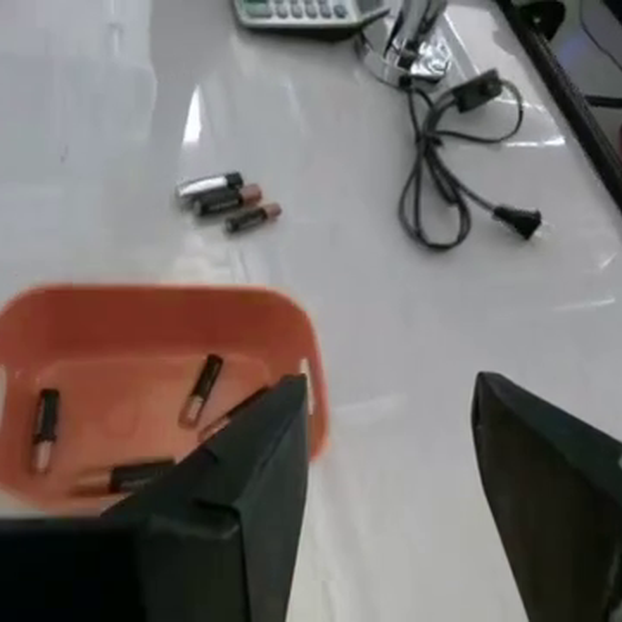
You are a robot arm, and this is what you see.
Right or left: which way to slide the gripper toward the orange tray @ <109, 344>?
left

how far left right up down to get on the black-and-copper Duracell battery @ <44, 439>
Report lengths in mm.
160 to the left, 101 down

i need the depth for the black-and-copper Duracell battery @ <44, 439>
Report lengths in mm.
276

After a 110 mm push forward along its pointing axis, is the end effector still shy of the orange tray? (yes/no)
Yes.

